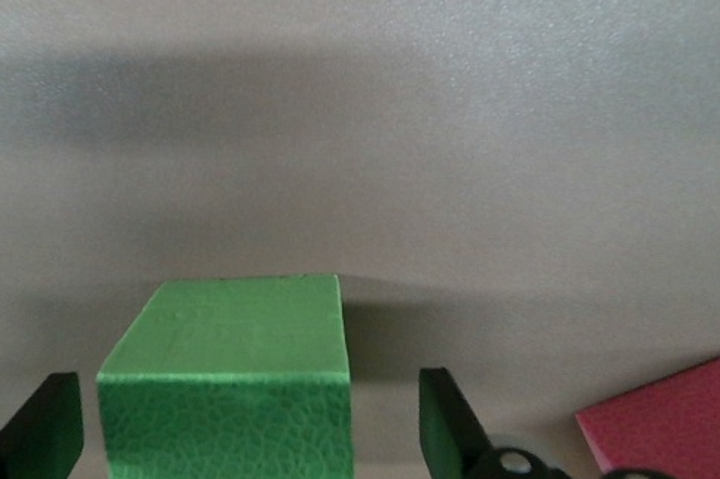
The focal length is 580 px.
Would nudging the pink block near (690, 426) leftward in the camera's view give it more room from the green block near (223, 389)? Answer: No.
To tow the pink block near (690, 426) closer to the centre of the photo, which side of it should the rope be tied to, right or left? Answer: Left.
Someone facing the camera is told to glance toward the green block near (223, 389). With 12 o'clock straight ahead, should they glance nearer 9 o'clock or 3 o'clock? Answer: 3 o'clock.
